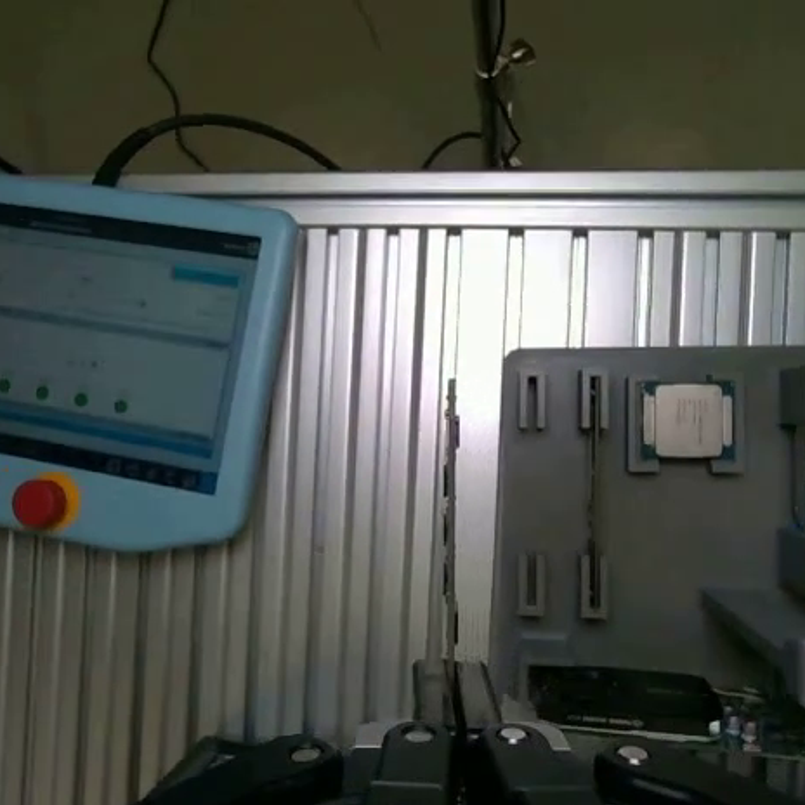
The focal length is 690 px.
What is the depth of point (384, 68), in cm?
130.0
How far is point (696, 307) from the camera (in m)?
0.419
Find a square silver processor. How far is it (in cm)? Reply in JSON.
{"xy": [687, 417], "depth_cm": 39.9}
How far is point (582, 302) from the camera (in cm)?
43.1
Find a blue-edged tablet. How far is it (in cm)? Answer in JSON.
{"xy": [63, 346], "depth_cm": 44.0}
